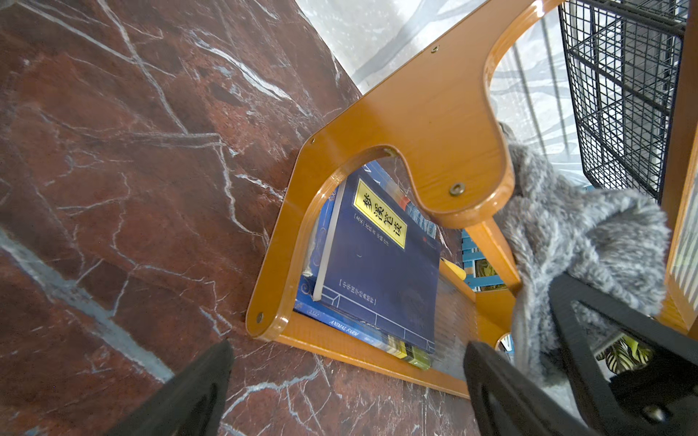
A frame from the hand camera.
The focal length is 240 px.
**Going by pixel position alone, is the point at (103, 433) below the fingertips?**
yes

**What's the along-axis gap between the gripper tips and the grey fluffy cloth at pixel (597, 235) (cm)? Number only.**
6.9

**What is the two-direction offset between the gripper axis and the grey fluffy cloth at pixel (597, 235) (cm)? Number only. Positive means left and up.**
-15.7, 1.0

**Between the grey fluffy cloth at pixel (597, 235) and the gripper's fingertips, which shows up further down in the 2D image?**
the gripper's fingertips

